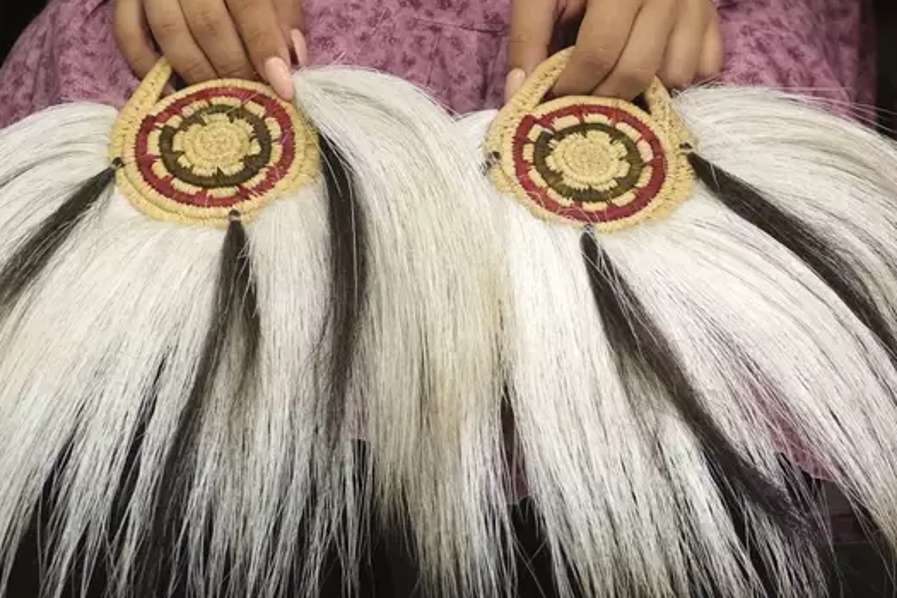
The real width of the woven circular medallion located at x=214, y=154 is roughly 9 centimeters.
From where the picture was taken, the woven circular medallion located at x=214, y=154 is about 77 centimeters away.
